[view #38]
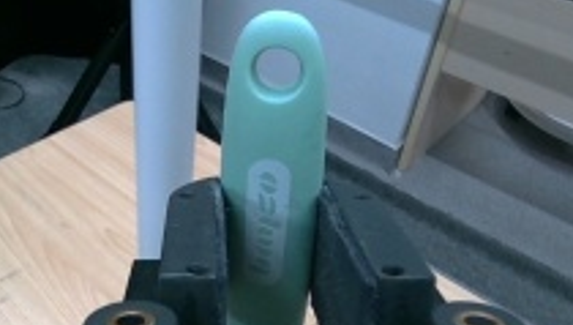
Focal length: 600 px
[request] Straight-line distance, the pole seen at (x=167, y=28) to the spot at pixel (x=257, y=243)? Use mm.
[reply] Around 78 mm
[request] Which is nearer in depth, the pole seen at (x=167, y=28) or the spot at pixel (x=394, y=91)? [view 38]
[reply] The pole seen at (x=167, y=28)
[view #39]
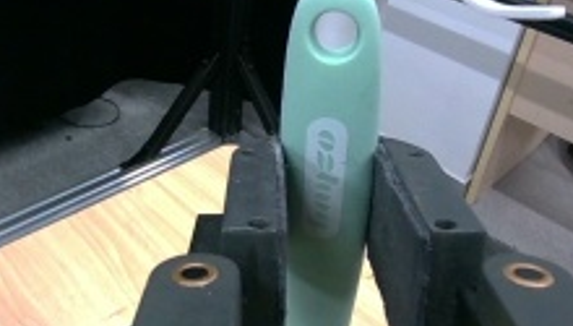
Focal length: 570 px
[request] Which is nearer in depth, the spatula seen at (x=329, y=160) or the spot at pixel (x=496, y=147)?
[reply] The spatula seen at (x=329, y=160)
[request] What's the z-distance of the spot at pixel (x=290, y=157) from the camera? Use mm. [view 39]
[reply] Around 101 mm
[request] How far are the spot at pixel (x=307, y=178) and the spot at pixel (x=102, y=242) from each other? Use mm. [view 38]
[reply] Around 475 mm
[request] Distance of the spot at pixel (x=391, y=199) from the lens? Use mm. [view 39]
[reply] Around 90 mm
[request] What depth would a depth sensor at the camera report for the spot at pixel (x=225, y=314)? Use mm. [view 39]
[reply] Around 62 mm
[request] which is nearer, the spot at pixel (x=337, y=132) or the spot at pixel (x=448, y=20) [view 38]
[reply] The spot at pixel (x=448, y=20)
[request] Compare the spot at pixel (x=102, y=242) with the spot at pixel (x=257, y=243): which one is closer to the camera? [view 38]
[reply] The spot at pixel (x=257, y=243)
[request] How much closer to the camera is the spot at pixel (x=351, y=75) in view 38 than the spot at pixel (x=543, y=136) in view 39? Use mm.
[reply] 344 mm
